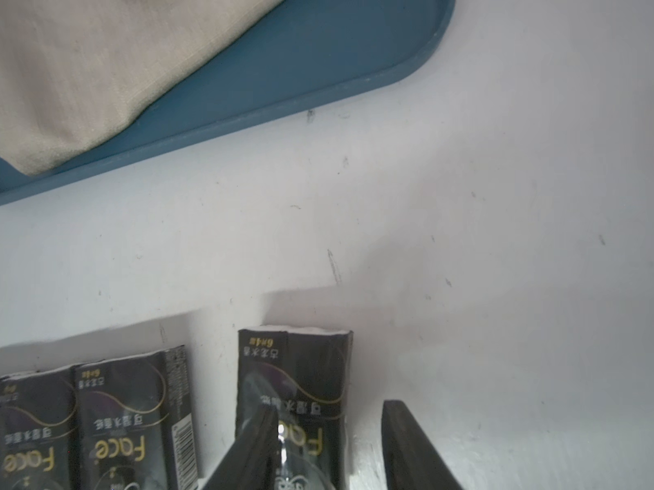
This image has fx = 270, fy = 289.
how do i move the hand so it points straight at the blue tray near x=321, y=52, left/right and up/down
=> Right 0.4 centimeters, up 11.1 centimeters.
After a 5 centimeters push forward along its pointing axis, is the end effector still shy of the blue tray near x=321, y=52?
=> Yes.
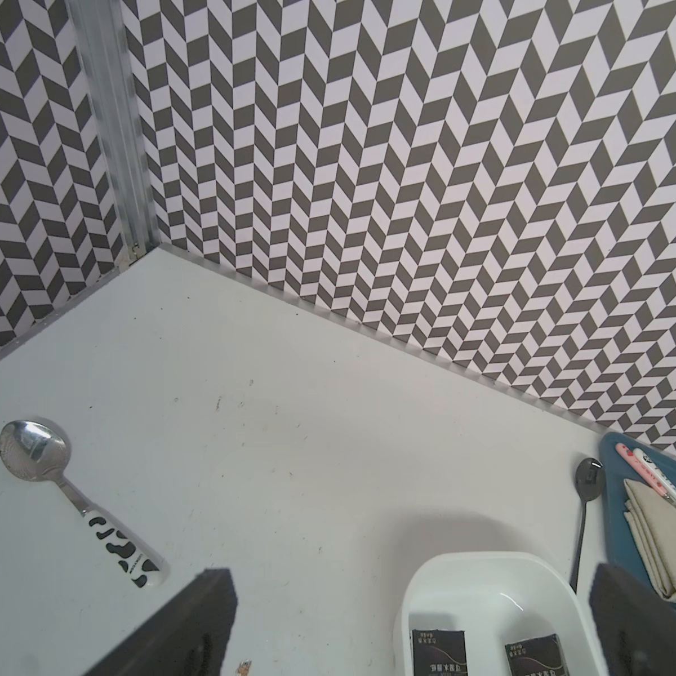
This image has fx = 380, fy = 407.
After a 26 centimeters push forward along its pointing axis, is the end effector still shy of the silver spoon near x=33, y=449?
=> No.
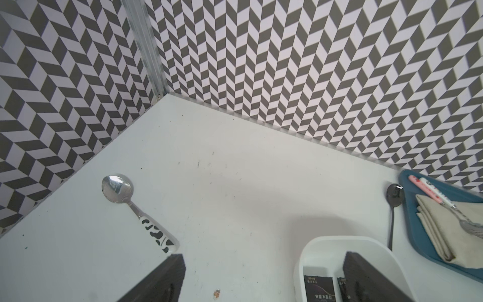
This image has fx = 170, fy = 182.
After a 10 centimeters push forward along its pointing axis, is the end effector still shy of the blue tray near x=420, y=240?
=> Yes.
